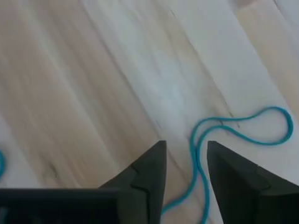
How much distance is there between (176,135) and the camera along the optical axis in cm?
13.8

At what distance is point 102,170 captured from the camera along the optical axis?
0.432 ft

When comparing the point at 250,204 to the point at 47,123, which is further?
the point at 47,123

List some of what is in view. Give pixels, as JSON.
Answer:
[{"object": "blue band", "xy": [242, 127]}]

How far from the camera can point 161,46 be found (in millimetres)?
144

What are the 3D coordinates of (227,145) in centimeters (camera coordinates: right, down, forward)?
(5.5, 2.4, 14.0)

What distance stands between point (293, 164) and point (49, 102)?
178 mm

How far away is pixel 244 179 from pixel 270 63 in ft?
0.406

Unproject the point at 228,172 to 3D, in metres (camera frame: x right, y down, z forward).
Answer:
(0.030, 0.023, 0.075)

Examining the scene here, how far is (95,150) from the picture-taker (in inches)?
5.23

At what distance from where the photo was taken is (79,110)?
0.135 m

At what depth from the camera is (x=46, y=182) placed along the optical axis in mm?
129

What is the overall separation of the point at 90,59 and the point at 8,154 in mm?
76

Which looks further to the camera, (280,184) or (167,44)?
(167,44)

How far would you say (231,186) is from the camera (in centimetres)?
7.3

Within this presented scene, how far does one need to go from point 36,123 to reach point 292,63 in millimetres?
191

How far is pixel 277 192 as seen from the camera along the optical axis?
53 millimetres
